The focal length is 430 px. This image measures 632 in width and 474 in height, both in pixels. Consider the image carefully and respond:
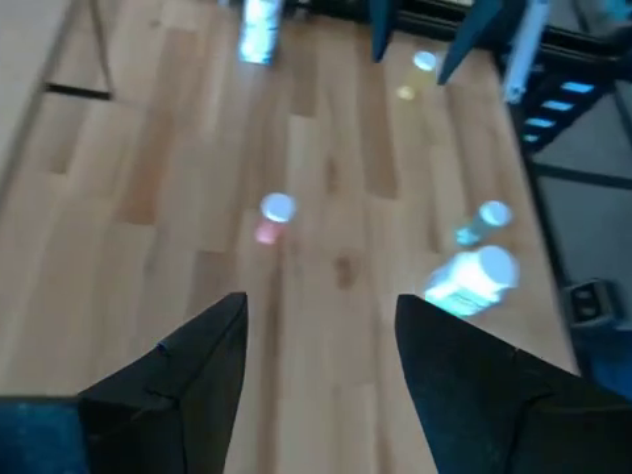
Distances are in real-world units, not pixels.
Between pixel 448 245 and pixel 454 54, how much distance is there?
24.5 cm

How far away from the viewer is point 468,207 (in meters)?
0.53

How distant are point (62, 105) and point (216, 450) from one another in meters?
0.48

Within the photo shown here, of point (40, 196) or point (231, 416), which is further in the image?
point (40, 196)

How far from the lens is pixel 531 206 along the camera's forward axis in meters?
0.55

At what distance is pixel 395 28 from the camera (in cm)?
64.1

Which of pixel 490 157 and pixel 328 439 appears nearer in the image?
pixel 328 439

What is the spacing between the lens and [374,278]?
1.482 ft

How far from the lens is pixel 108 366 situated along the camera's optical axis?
346mm

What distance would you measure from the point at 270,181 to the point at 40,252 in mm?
235

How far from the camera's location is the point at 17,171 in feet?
1.30

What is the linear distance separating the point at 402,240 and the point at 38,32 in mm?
380

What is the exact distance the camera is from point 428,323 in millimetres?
90

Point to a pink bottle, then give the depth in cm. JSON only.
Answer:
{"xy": [271, 216], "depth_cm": 38.3}

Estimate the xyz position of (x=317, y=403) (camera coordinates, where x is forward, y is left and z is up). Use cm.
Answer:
(38.4, -0.1, -15.1)

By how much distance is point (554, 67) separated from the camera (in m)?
0.71

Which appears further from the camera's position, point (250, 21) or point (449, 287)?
point (250, 21)

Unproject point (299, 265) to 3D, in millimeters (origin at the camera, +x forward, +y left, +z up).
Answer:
(435, 17, -29)
